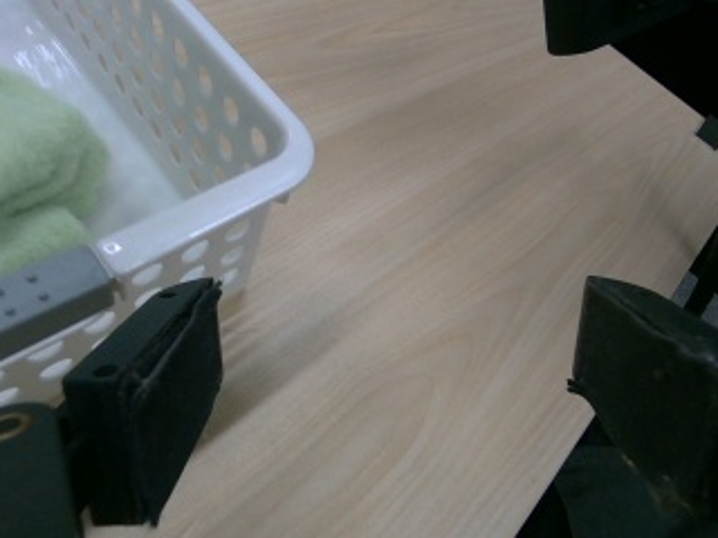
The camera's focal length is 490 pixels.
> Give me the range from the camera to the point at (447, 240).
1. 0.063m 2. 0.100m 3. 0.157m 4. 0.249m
4
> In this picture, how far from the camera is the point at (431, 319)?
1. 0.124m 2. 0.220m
2
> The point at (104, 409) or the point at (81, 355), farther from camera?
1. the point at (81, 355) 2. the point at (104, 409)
1
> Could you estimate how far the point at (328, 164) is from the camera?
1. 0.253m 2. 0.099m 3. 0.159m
1
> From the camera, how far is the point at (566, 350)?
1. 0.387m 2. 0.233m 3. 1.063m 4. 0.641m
2
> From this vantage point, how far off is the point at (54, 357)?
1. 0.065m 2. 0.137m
2
